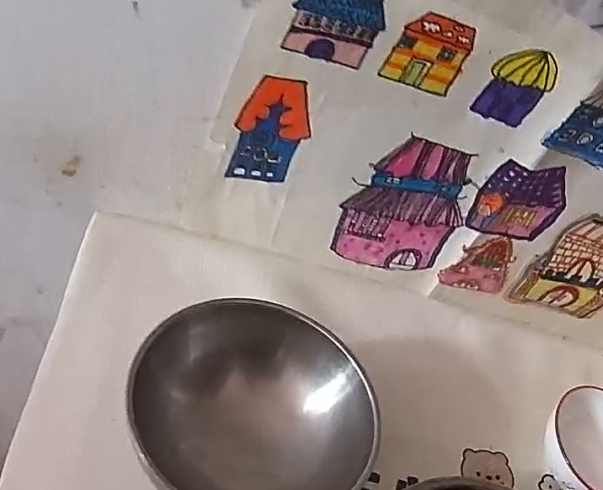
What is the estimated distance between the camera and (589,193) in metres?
0.376

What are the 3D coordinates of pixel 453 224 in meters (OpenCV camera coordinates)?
(0.099, -0.015, 0.406)

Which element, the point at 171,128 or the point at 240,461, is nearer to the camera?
the point at 240,461

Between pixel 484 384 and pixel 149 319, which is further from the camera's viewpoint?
pixel 484 384

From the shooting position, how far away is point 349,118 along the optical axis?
35.6 centimetres

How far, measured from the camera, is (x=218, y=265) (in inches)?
15.90

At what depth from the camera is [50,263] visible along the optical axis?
45.3 centimetres

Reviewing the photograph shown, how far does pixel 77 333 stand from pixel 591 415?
0.341 metres

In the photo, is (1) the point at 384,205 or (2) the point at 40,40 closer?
(2) the point at 40,40

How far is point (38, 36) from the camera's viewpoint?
325 mm

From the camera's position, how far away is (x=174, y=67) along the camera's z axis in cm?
33.9

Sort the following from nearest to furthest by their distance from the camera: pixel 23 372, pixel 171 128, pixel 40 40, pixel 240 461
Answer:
1. pixel 240 461
2. pixel 40 40
3. pixel 171 128
4. pixel 23 372

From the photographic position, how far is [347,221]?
41.0 centimetres

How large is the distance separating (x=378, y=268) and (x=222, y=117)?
0.155 metres

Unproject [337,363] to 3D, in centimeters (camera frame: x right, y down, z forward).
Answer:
(1.9, 6.2, 32.3)

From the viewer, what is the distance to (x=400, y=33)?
31.5cm

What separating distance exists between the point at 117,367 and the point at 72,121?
0.502ft

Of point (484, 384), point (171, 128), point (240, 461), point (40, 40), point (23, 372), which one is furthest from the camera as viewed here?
point (23, 372)

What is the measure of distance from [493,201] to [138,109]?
0.737 feet

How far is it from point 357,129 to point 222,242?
0.400 feet

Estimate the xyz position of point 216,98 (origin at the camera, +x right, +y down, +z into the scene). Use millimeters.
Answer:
(-49, -85, 353)

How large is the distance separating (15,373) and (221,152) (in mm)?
348

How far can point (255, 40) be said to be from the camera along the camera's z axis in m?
0.323
